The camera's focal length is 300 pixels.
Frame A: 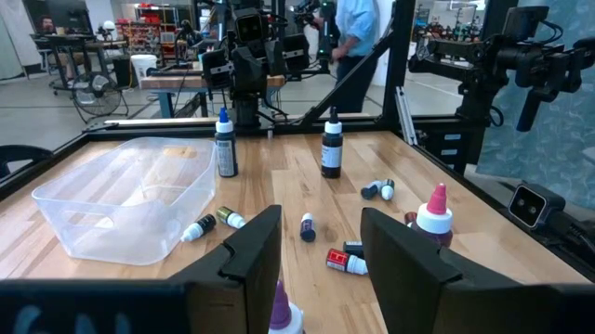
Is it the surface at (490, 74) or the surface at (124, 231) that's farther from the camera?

the surface at (490, 74)

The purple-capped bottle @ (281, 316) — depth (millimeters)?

235 mm

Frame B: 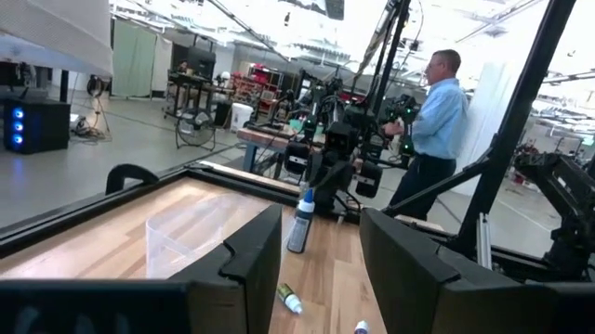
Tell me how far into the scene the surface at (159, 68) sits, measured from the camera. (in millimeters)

5659 mm

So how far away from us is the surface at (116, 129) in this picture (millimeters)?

4668 mm

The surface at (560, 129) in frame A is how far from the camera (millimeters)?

2228 mm

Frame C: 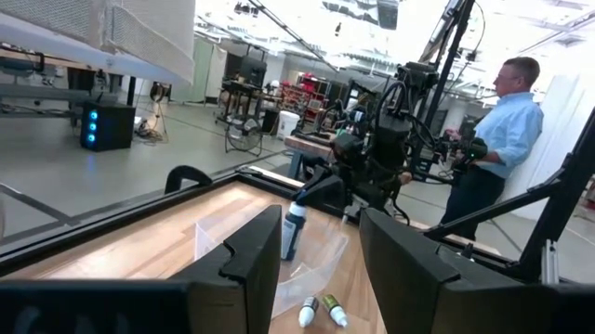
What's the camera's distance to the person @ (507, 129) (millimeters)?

1703 mm

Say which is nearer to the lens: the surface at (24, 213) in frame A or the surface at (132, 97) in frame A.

the surface at (24, 213) in frame A

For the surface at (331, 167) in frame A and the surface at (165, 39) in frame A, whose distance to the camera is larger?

the surface at (165, 39) in frame A

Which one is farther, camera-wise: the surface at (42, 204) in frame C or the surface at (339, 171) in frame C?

the surface at (42, 204) in frame C

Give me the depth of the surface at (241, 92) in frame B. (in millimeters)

5374 mm

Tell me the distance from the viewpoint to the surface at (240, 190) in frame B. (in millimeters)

843 mm

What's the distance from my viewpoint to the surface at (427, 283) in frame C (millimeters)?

65 mm

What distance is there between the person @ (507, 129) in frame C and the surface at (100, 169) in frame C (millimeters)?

3508 mm

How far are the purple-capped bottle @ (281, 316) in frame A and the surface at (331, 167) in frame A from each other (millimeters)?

341 mm

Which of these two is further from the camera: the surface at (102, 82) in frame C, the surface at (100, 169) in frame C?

the surface at (102, 82) in frame C

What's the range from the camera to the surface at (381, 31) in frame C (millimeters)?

5087 mm

